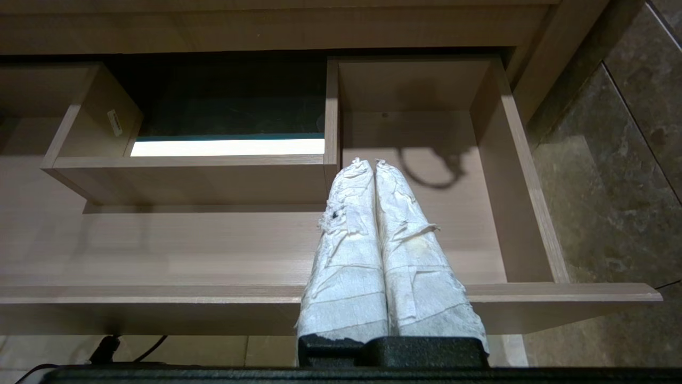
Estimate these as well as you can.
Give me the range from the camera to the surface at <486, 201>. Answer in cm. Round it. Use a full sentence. The distance between the lens and the surface at <486, 201> is 54 cm.
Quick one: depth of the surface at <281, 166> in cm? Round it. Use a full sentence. The camera is separated from the surface at <281, 166> by 45 cm.
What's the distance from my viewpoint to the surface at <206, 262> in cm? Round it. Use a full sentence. Looking through the camera, the surface at <206, 262> is about 51 cm away.
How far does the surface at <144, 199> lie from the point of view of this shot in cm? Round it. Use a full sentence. The image puts the surface at <144, 199> at a depth of 53 cm.
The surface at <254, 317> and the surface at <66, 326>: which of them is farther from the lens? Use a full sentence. Comparing how far the surface at <254, 317> and the surface at <66, 326> are from the camera, the farther is the surface at <66, 326>.
